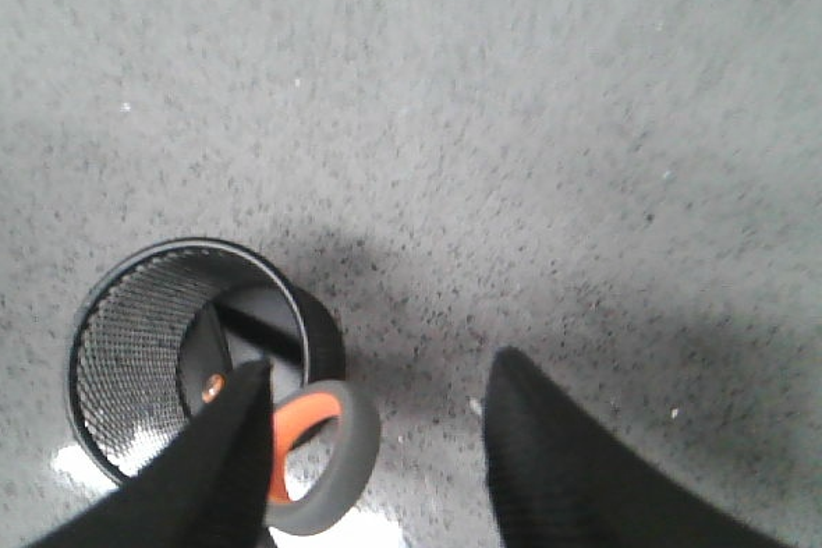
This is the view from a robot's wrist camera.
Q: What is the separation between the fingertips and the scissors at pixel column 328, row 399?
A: About 49 mm.
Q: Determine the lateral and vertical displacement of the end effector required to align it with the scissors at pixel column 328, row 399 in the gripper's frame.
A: Left 13 mm / down 26 mm.
